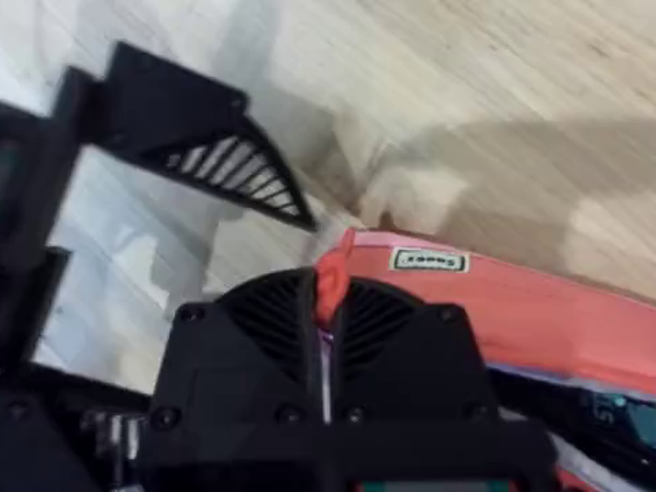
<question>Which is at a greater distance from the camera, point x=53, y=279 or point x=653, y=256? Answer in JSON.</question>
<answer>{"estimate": "point x=653, y=256"}</answer>
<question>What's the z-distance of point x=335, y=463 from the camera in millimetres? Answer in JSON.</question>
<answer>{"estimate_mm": 109}</answer>
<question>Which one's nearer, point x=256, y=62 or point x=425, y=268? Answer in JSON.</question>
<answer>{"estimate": "point x=425, y=268"}</answer>
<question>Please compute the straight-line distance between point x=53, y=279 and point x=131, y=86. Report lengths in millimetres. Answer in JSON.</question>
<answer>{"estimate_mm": 79}</answer>
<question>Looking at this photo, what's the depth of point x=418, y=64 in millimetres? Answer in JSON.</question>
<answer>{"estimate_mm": 275}</answer>
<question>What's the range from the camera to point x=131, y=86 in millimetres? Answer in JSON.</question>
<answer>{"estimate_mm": 182}</answer>
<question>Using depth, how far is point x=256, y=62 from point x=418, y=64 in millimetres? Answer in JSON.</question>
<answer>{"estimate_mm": 97}</answer>
